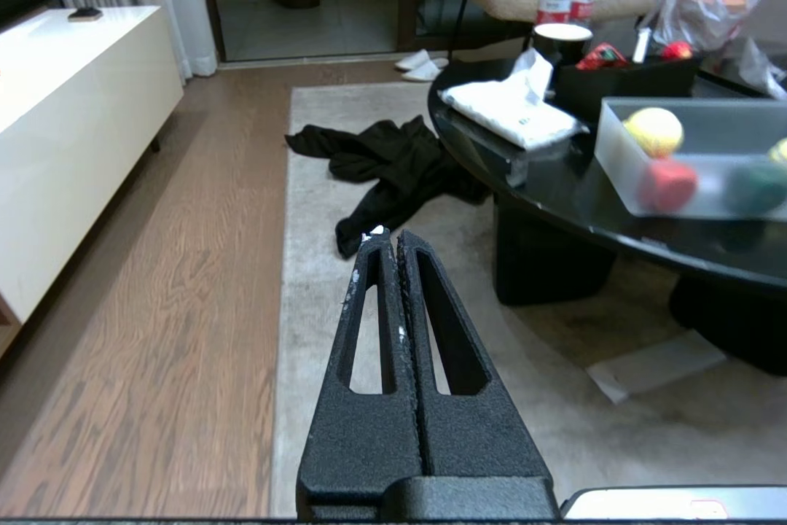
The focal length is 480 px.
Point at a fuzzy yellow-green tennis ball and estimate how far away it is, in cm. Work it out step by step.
Pixel: (653, 125)
Opposite edges: (640, 110), (673, 151)
Apparent size = √((673 − 640)² + (151 − 110)²) = 53 px
Actual size ≈ 6.0 cm
Distance from the camera = focal length × actual size ÷ apparent size = 480 × 6.0 ÷ 53 = 54.3 cm
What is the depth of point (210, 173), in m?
1.50
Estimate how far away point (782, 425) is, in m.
0.79
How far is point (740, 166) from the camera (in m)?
0.50
